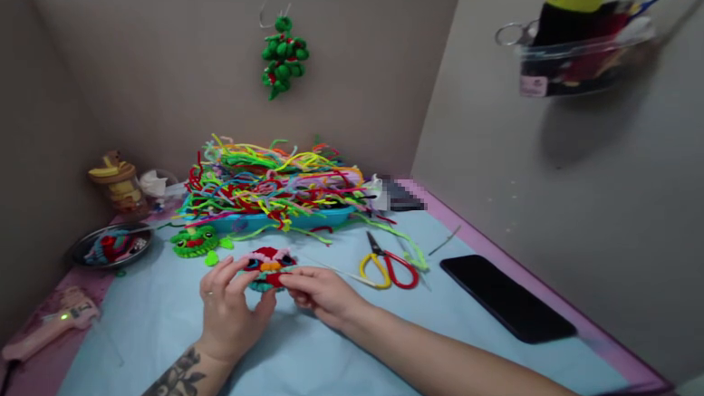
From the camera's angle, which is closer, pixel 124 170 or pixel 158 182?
pixel 124 170

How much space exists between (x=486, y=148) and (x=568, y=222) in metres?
0.20

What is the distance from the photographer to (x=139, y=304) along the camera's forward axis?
384 mm

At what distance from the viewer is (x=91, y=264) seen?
41.5 centimetres

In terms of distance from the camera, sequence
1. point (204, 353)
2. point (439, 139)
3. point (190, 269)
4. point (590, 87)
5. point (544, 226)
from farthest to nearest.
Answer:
1. point (439, 139)
2. point (544, 226)
3. point (190, 269)
4. point (590, 87)
5. point (204, 353)

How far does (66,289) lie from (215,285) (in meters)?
0.32

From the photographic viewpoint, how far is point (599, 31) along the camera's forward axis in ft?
1.10

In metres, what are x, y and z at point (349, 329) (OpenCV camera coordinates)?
(-0.010, 0.212, 0.376)

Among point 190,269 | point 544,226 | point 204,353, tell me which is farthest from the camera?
point 544,226

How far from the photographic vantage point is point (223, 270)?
0.32m

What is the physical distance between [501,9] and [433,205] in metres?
0.48

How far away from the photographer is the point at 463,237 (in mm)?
645

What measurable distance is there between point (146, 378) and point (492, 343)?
42.8 cm

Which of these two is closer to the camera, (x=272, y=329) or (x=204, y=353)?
(x=204, y=353)

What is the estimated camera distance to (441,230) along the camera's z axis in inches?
25.98

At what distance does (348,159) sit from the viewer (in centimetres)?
78.3

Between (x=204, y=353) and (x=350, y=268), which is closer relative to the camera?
(x=204, y=353)

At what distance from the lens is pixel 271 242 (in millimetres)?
554

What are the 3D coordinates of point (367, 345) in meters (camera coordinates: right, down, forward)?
(0.011, 0.229, 0.372)

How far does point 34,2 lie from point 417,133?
0.88 m

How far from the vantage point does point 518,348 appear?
446 millimetres

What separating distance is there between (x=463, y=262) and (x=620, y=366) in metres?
0.20

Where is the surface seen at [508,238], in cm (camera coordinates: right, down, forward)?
(24.6, 8.7, 59.3)
